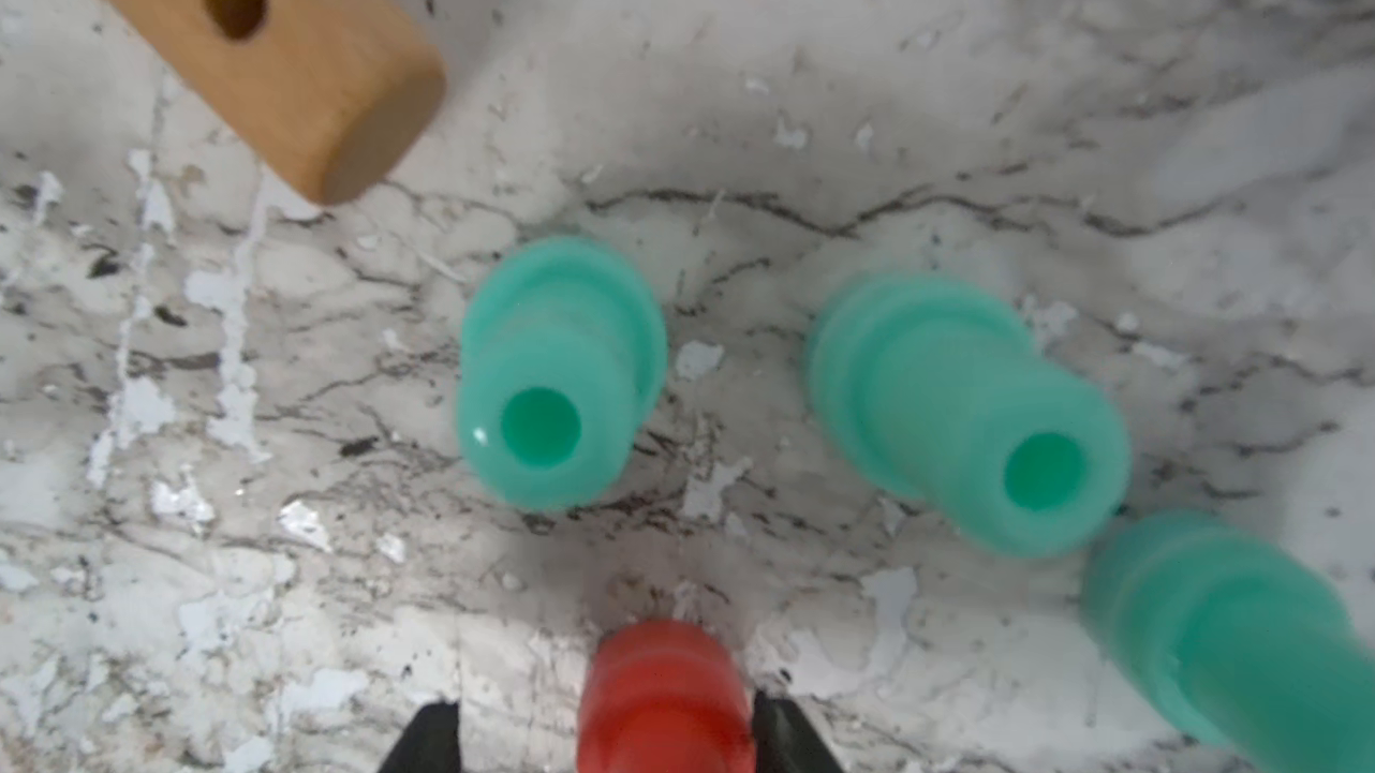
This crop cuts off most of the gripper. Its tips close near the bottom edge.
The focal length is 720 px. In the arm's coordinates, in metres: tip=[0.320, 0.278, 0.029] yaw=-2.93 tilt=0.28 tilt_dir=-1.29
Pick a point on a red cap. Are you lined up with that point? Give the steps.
Red cap: pixel (664, 743)
Spot straight below the gripper: (593, 718)
Gap right in the picture ≈ 0.009 m
Gap up in the picture ≈ 0.001 m
Picture right, in the arm's axes = (cos(yaw), sin(yaw)) = (cos(-2.93), sin(-2.93)) = (-0.978, -0.210)
Picture up, in the arm's axes = (-sin(yaw), cos(yaw)) = (0.210, -0.978)
Move = gap right × picture right + gap up × picture up = 0.009 × (-0.978, -0.210) + 0.001 × (0.210, -0.978) = (-0.009, -0.003) m
New position = tip + move = (0.320, 0.278) + (-0.009, -0.003) = (0.311, 0.275) m
Distance to move = √((-0.009)² + (-0.003)²) = 0.009 m
Lined up (within 0.02 m)? 0.009 < 0.02, so yes
